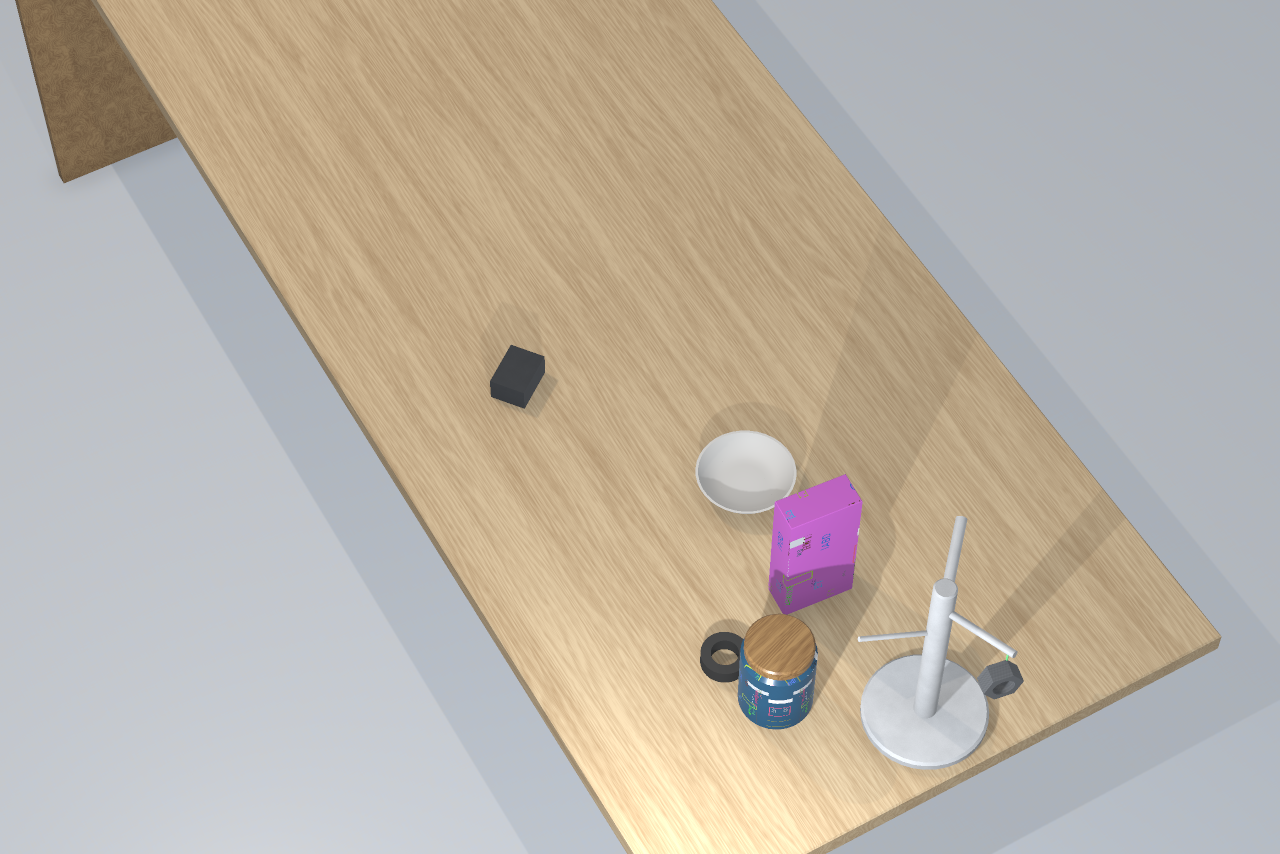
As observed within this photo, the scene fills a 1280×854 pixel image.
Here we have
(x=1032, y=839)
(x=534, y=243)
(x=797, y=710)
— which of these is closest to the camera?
(x=797, y=710)

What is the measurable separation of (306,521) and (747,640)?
134.9 cm

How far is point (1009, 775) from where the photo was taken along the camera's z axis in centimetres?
402.1

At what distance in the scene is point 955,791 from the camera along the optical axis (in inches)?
157.73

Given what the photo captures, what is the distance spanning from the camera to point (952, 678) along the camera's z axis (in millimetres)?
3168

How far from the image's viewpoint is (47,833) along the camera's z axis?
156.03 inches

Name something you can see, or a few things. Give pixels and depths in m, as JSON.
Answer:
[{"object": "block", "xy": [517, 376], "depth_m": 3.386}, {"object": "box", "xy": [814, 544], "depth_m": 3.133}]

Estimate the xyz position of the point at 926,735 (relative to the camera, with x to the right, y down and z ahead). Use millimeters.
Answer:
(316, 340, 3126)

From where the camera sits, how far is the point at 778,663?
10.023 feet

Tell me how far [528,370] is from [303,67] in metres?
0.60

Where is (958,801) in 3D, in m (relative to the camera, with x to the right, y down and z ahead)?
(0.449, 0.528, 3.997)

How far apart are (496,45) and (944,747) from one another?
1.18 metres

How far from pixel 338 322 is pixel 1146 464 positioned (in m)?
1.44

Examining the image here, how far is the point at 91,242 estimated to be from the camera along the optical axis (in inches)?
180.24

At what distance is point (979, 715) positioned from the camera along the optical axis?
3.14 m

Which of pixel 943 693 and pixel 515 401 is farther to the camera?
pixel 515 401

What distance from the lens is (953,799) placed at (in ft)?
13.12

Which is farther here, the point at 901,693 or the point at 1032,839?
the point at 1032,839
